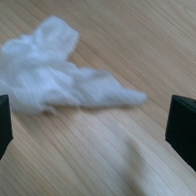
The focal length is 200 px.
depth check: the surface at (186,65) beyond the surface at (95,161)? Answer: Yes.
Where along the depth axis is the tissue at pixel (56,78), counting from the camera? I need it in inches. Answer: 5
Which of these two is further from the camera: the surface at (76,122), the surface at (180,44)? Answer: surface at (180,44)
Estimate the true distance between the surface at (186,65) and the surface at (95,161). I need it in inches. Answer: 4
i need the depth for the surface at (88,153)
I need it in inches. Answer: 5
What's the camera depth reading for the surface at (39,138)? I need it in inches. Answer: 5
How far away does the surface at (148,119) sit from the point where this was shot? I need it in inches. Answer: 6
